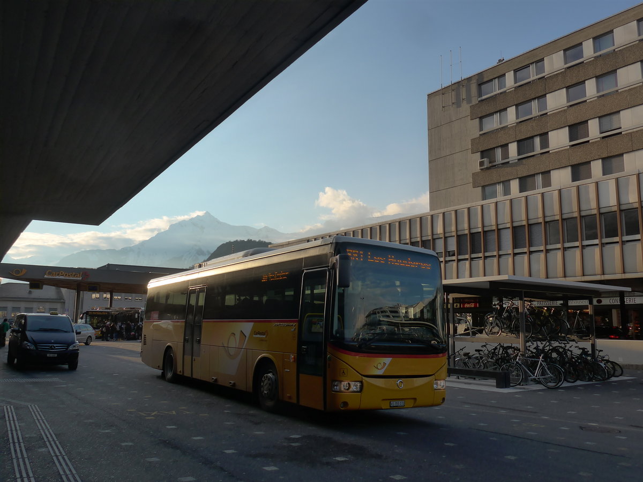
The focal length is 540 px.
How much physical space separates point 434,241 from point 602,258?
12386mm

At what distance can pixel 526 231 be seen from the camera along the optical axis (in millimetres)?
34406

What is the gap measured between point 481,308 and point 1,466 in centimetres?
1743

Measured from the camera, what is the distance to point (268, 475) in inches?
235

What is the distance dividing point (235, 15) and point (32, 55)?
3.37 m

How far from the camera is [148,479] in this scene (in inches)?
227

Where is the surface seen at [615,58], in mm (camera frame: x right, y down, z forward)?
(20384, -12631, 37438)

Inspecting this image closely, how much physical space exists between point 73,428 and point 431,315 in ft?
20.0

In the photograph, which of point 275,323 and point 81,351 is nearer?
point 275,323

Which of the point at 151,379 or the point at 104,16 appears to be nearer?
the point at 104,16

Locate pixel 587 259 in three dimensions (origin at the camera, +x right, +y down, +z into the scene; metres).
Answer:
(15.64, 1.09, 31.78)

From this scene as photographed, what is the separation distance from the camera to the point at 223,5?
690 centimetres

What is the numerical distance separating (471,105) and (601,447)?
43.2 metres

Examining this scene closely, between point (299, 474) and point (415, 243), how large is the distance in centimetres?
3713

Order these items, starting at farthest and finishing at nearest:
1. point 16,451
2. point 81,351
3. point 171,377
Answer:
point 81,351 > point 171,377 > point 16,451

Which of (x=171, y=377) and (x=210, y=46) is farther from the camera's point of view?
(x=171, y=377)

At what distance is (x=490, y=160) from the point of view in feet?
150

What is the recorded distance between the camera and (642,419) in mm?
10672

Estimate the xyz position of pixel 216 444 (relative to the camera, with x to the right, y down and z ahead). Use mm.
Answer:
(-1454, 2822, 7504)

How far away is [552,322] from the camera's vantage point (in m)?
19.0

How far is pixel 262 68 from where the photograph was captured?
8.61m

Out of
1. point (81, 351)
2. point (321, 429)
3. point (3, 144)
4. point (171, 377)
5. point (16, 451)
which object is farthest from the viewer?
point (81, 351)

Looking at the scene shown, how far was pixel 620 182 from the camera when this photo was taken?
30.0m
